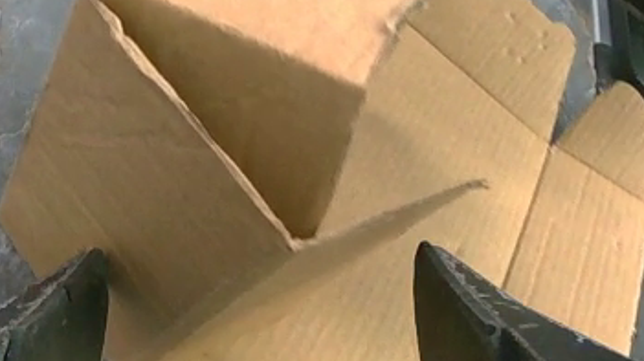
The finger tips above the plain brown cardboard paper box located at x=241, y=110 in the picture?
No.

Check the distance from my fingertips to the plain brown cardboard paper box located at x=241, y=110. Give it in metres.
0.047 m.

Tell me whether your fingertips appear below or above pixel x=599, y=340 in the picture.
Above.

